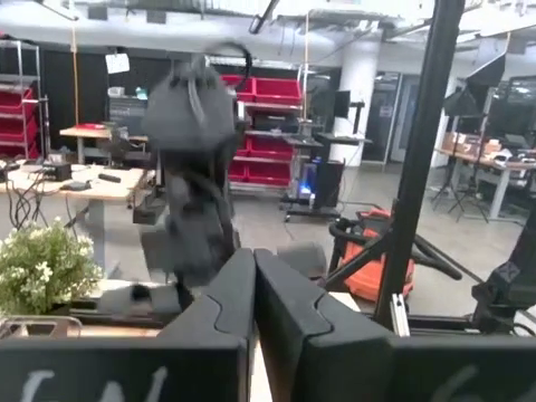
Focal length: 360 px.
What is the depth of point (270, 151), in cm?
450.7
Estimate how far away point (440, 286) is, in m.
2.842
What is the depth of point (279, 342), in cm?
8.0
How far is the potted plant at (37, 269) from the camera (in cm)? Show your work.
Physical size ≈ 14.8 cm
Opposite edges: (37, 226), (39, 314)
Size in the image = √((39 - 37)² + (314 - 226)²) = 88 px
Depth = focal length × physical size / size in the image = 360 × 14.8 / 88 = 60.5 cm
